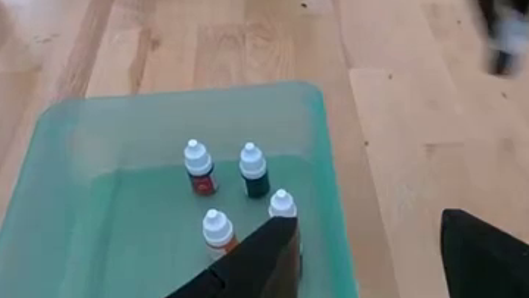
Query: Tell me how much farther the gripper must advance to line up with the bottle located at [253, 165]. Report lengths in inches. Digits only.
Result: 7.9
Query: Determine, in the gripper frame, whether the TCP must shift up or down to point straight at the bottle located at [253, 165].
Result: down
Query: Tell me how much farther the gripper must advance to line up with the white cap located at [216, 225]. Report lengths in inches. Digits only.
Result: 6.1
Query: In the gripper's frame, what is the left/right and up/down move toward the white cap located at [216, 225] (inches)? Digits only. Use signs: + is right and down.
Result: (-3.1, 3.6)
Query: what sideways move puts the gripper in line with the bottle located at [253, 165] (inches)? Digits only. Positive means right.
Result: -2.4
